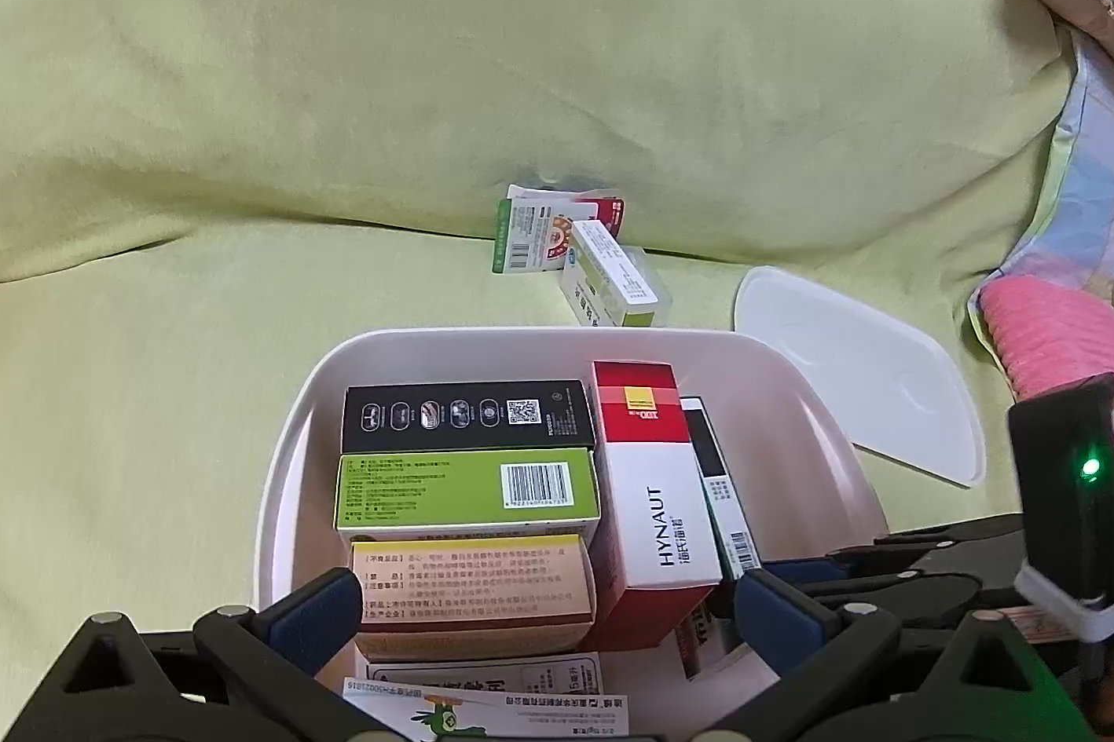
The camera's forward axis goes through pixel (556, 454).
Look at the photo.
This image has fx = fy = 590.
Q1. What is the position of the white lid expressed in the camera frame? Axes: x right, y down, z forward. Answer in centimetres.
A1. [33.2, -5.6, 51.2]

